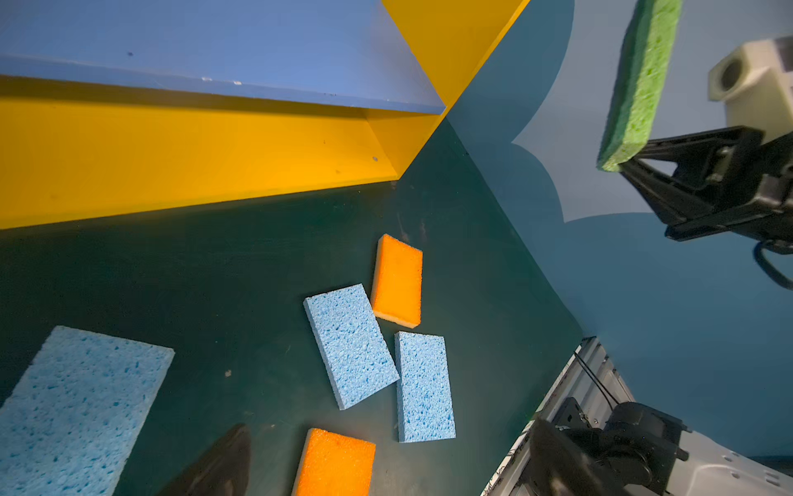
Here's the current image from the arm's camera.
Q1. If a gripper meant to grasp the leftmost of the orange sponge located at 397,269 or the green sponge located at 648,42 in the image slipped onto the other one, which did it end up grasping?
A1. The green sponge

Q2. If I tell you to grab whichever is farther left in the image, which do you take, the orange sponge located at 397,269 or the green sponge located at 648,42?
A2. The orange sponge

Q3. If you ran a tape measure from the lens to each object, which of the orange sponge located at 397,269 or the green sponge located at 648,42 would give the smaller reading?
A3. The green sponge

